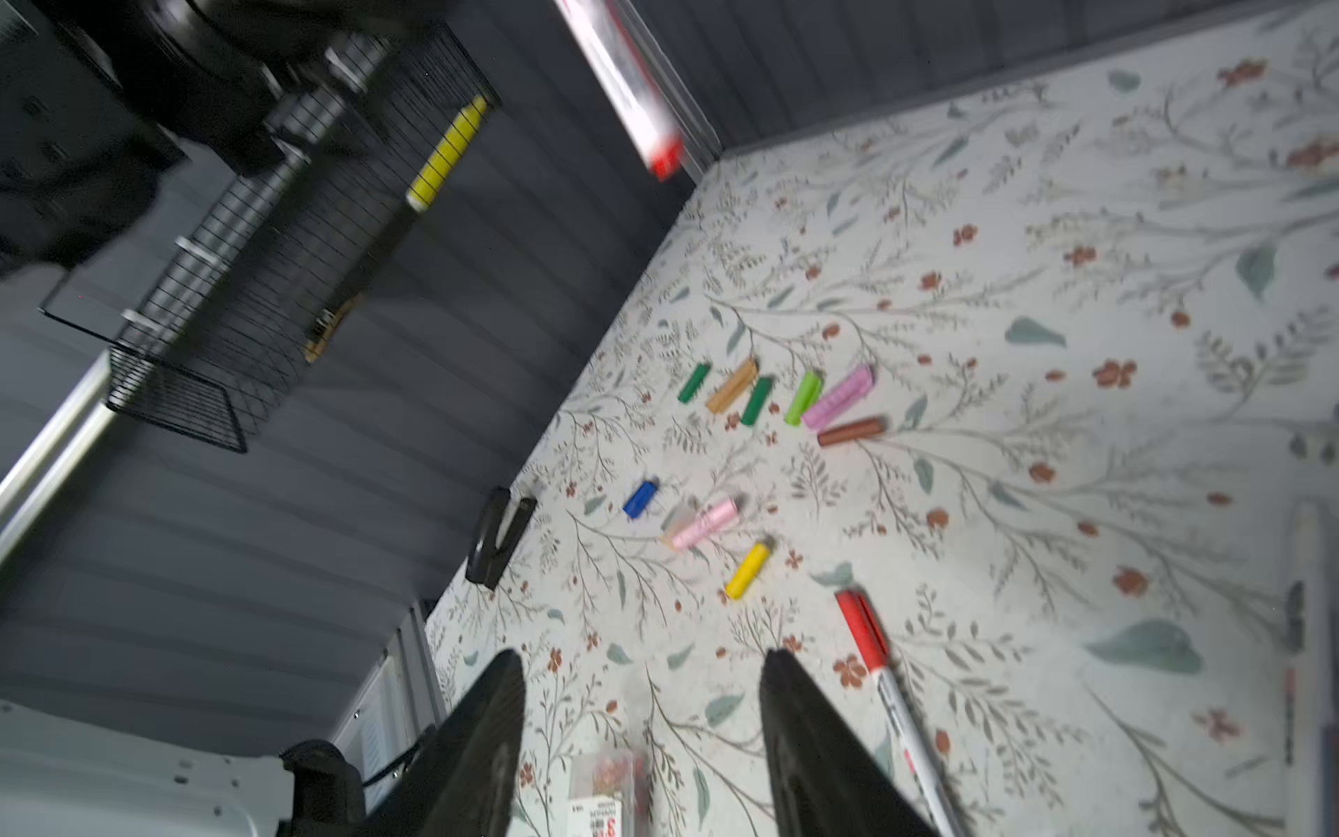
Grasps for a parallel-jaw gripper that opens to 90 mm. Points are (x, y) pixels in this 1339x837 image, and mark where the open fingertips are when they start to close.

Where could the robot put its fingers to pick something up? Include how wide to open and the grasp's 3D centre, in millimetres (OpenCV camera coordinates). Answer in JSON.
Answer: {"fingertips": [[814, 446], [893, 424]], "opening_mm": 54, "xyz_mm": [142, 18, 322]}

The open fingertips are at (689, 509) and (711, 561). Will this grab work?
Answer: No

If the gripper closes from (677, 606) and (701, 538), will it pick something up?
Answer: No

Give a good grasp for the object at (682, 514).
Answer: [[660, 556], [750, 498]]

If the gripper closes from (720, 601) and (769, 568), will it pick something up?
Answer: No

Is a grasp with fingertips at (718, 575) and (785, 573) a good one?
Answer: No

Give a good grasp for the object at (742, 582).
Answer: [[736, 559], [767, 588]]

